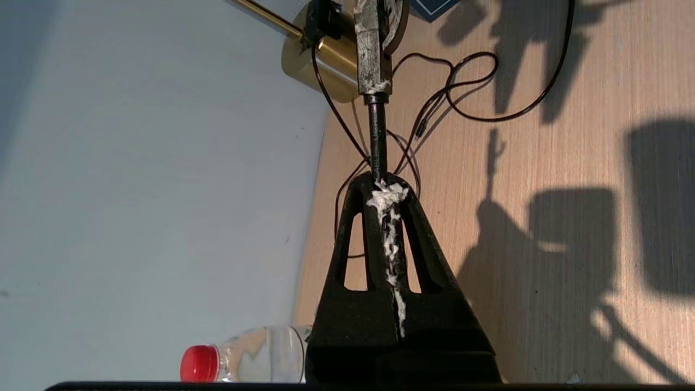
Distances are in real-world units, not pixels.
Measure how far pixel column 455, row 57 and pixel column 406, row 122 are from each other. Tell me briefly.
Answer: 9.4 cm or so.
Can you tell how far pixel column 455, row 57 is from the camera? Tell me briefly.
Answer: I'd estimate 41.3 cm.
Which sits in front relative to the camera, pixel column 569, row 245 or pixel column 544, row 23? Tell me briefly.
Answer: Pixel column 569, row 245 is nearer.
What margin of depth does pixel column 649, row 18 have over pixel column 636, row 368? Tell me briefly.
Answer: That's about 4.0 cm.
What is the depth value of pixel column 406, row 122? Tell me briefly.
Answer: 45.2 cm or so.
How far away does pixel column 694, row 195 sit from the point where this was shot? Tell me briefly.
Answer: Looks like 23.3 cm.
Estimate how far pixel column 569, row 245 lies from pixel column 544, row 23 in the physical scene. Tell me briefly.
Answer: That's roughly 21.5 cm.
